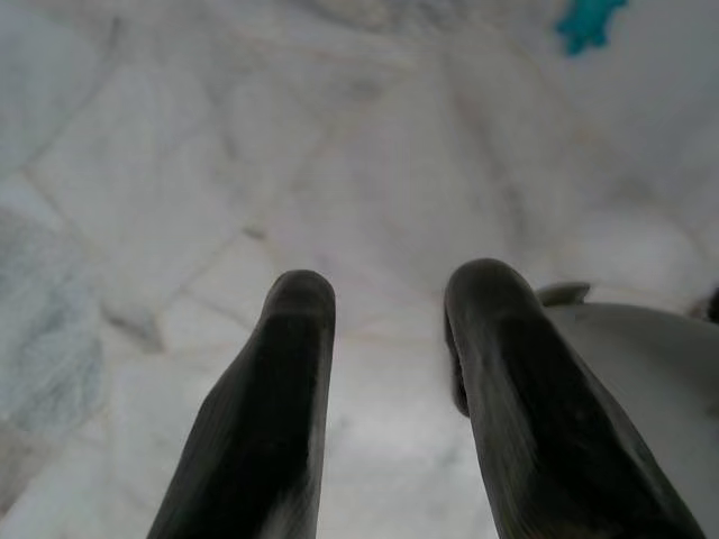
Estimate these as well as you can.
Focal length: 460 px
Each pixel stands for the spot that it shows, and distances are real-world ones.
The segment joining the point at (218, 281) and the point at (366, 403) has a length of 274 millimetres.
The camera sees the point at (26, 398) at a depth of 720 millimetres.
The point at (703, 313) is at a depth of 582 millimetres.
The distance separating the point at (179, 373) and the point at (435, 122) is roughly 512 millimetres.
The point at (218, 281) is at a depth of 668 millimetres.
The depth at the point at (435, 122) is 616 millimetres.
The point at (171, 161) sits 673 millimetres from the camera.
